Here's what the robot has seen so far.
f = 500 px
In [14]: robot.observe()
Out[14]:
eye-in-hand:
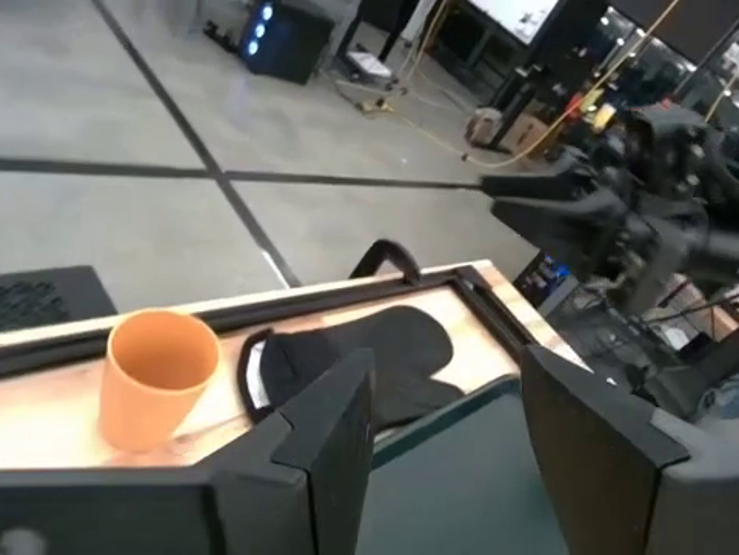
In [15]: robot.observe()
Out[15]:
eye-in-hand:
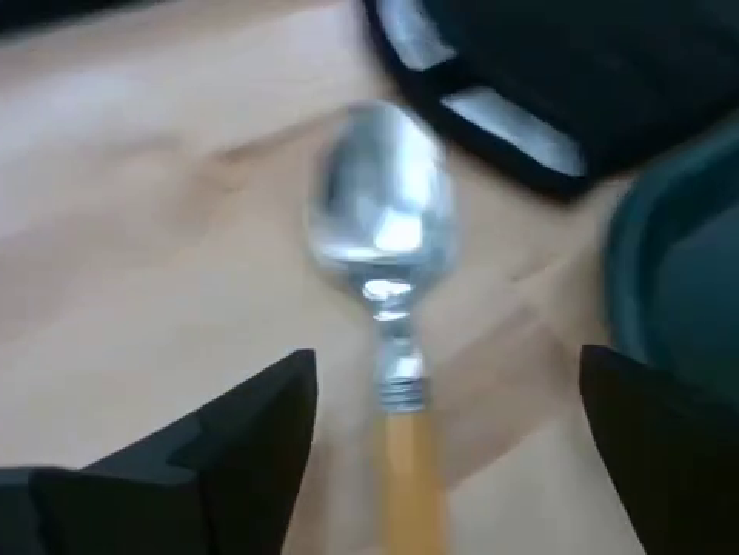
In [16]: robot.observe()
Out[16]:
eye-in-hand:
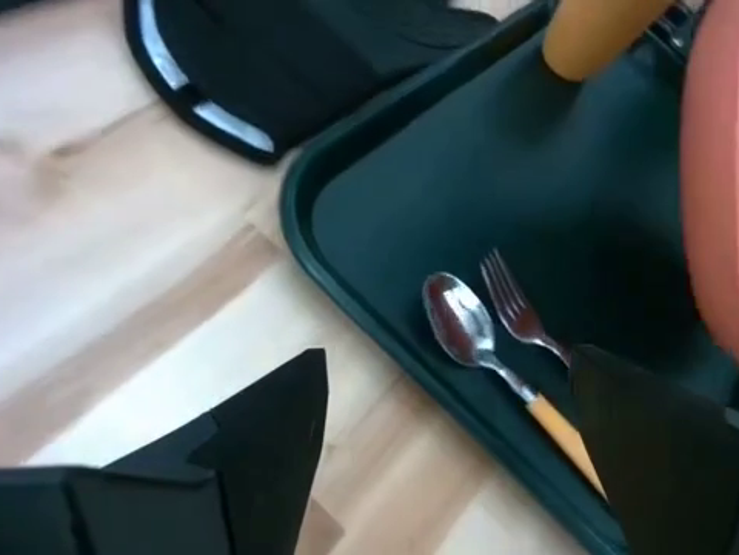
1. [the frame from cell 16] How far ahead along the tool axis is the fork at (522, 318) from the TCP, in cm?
20.1 cm
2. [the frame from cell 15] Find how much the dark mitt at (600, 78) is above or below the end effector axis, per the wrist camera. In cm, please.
up: 6.3 cm
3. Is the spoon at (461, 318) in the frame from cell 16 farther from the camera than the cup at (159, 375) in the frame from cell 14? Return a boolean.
false
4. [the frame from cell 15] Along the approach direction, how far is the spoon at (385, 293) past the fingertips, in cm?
3.4 cm
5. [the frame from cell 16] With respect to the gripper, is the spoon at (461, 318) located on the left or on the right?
right
